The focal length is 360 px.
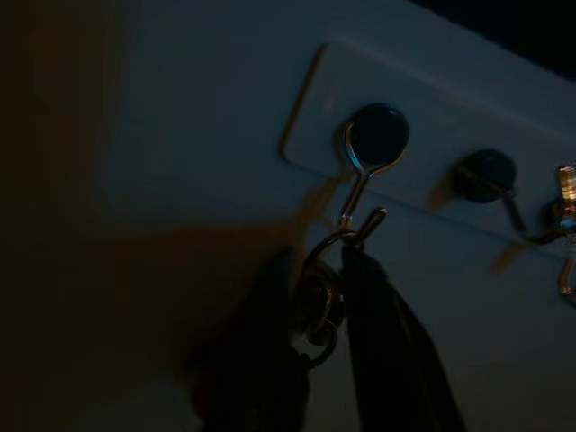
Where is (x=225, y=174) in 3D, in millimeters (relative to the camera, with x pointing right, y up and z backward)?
(-20, 14, -116)

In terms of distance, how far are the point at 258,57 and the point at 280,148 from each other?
0.090 ft

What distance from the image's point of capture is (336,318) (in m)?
0.11

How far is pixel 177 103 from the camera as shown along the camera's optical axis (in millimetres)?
106

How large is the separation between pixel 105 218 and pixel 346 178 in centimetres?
8.1

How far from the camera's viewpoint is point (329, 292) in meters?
0.11

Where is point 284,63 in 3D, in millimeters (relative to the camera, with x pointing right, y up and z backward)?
(-1, 45, -104)

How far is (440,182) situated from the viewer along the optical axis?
0.402 ft

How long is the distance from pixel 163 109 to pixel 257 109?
1.10 inches

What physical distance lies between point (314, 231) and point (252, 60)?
0.06m

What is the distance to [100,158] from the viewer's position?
0.365 ft

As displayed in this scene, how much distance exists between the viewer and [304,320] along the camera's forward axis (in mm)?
113

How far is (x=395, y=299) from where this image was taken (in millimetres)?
84

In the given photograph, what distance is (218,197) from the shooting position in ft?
0.39

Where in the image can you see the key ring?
[317, 301]
